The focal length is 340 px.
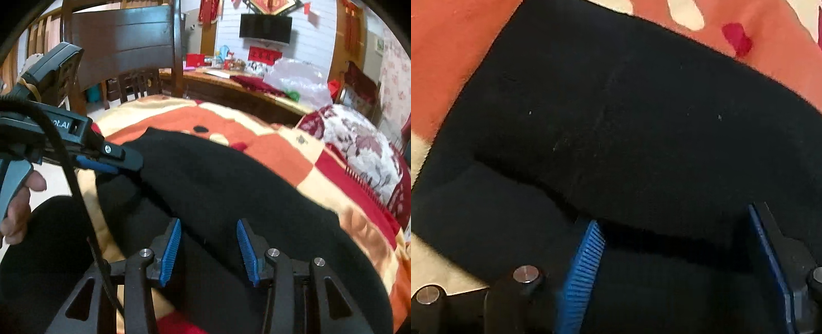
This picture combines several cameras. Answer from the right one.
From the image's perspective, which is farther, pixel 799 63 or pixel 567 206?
pixel 799 63

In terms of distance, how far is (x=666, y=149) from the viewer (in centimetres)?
13.8

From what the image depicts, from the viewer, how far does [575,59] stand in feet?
0.478

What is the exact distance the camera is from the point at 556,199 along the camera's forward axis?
0.132 m

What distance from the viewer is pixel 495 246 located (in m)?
0.120

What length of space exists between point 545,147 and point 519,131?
1.2 cm

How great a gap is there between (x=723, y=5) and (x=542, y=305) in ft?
0.799

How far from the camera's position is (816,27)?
1.074ft

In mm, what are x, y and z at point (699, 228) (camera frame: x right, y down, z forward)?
(33, 25, 133)

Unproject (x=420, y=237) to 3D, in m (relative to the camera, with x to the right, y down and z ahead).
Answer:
(-0.075, 0.028, 0.114)

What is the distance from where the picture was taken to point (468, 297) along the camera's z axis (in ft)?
0.270

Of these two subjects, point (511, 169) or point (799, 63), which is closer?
point (511, 169)

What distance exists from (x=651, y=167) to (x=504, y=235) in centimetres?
6.3

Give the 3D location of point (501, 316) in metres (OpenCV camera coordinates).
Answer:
(-0.027, 0.034, 0.070)

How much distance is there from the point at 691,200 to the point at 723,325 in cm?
5.7

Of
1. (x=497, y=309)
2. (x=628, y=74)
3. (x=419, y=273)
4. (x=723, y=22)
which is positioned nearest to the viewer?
(x=497, y=309)

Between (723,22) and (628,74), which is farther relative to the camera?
(723,22)

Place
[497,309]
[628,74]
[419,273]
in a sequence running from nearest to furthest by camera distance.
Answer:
[497,309]
[419,273]
[628,74]

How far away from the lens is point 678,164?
138mm

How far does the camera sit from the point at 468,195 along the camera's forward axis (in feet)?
0.406

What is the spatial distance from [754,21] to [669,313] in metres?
0.221

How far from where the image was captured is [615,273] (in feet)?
0.435

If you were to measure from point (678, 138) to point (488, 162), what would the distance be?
0.079m
